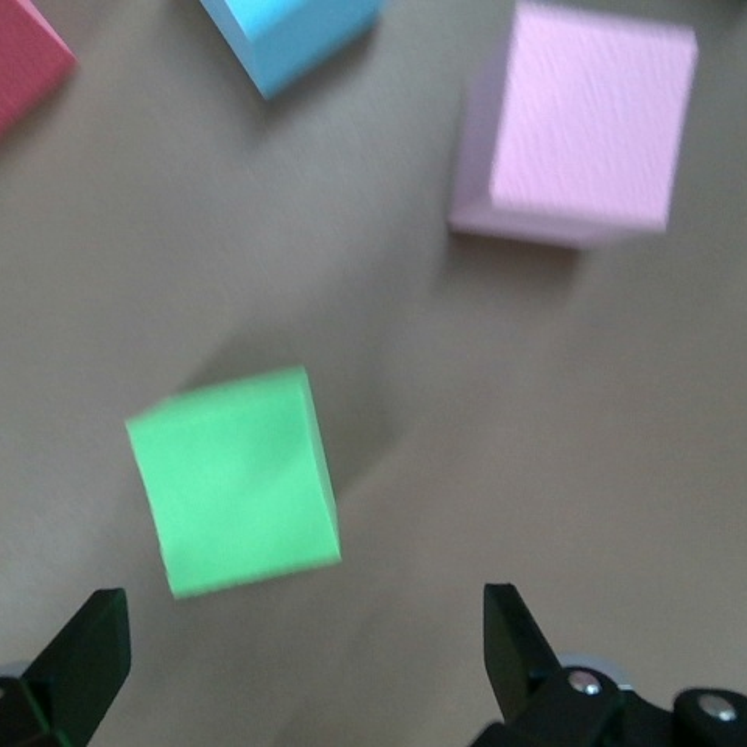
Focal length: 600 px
With respect to the light blue block @ column 277, row 38, the pink block @ column 579, row 100 is positioned to the right in the frame.
Increasing the gripper's distance from the green block @ column 229, row 458 requires a lateral move to the right.
Considering only the image's vertical axis, the way the green block @ column 229, row 458 lies from the light blue block @ column 277, row 38 is down.
